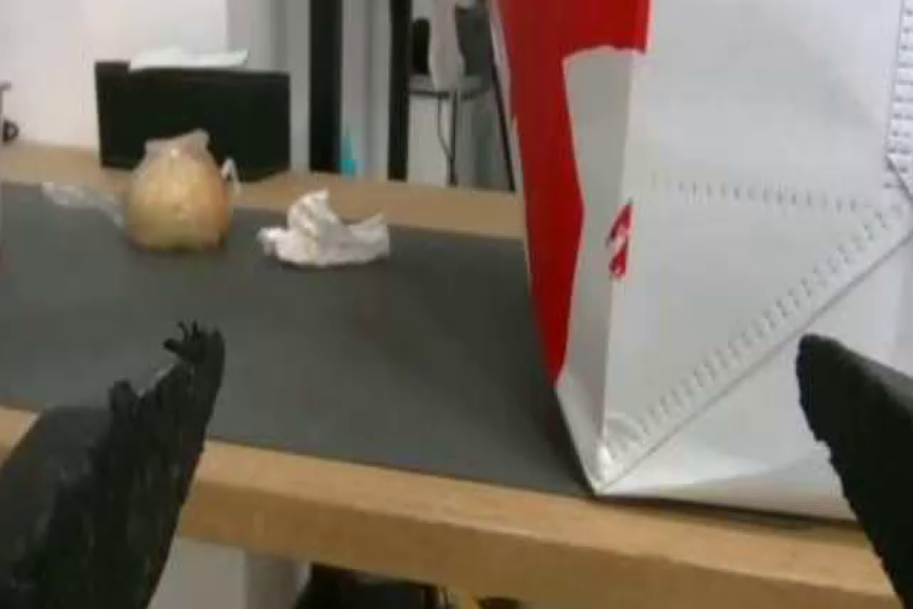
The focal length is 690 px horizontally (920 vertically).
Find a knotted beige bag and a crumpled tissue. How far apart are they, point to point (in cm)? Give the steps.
Knotted beige bag: pixel (177, 194), depth ≈ 53.2 cm
Crumpled tissue: pixel (326, 232), depth ≈ 53.0 cm
Offset across the image ≈ 11.9 cm
Depth offset = 53.2 - 53.0 = 0.2 cm
Distance = √(offset across the image² + depth offset²) = √(11.9² + 0.2²) = 11.9 cm
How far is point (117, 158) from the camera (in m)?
0.85
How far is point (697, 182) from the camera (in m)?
0.26
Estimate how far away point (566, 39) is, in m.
0.28
